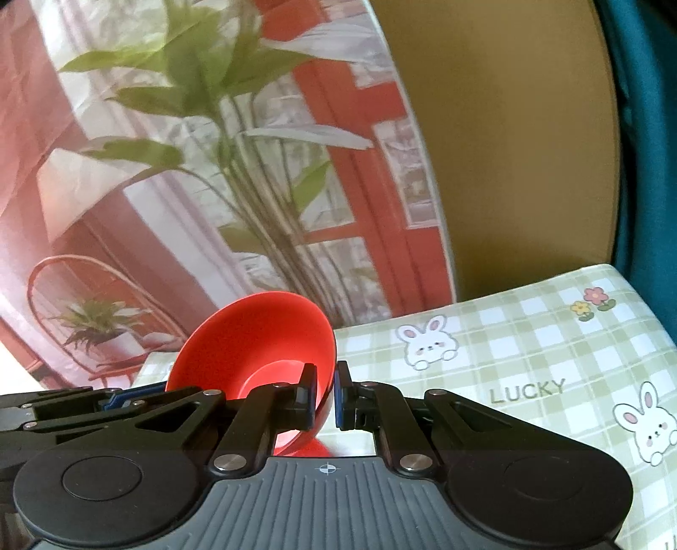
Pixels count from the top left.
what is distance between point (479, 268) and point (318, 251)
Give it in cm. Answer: Roughly 24.3 centimeters in a straight line.
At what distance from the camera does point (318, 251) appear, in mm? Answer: About 443 millimeters.
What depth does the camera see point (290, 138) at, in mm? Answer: It's 335 millimeters away.
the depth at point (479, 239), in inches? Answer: Maybe 16.1 inches.
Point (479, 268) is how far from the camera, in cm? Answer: About 43.6 centimeters from the camera.
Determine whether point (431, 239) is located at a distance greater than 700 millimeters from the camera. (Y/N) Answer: N
